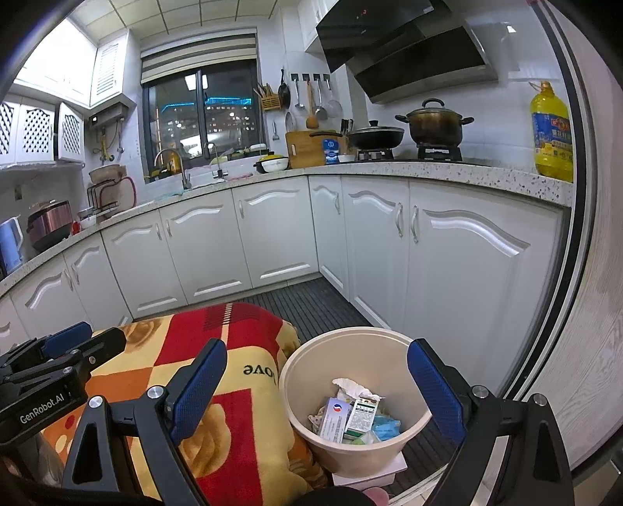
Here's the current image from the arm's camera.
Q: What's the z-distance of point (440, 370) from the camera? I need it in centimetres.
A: 8.3 centimetres.
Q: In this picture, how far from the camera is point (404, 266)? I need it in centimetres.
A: 74.7 centimetres.
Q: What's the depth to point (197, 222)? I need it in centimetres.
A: 127.5 centimetres.
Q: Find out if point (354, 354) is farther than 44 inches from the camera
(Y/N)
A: N.
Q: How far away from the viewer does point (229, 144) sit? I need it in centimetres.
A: 172.5 centimetres.
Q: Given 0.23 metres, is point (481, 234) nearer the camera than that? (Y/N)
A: N.
